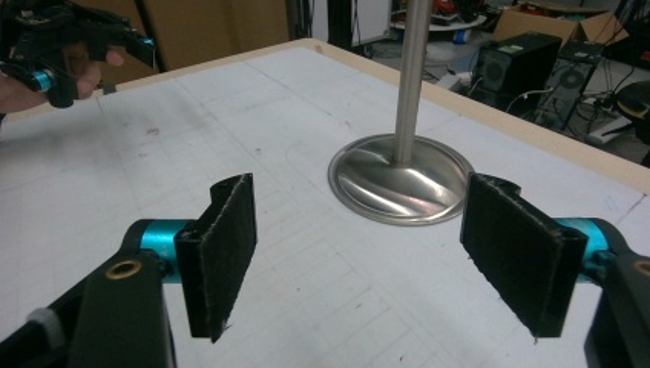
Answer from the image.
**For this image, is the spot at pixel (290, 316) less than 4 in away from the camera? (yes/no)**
No

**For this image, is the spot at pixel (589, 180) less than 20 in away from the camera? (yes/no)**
Yes

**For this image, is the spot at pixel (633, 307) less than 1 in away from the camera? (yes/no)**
No

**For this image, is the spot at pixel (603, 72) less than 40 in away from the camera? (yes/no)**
No

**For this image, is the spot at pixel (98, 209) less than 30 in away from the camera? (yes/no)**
Yes

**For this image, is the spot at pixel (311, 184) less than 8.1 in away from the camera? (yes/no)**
No

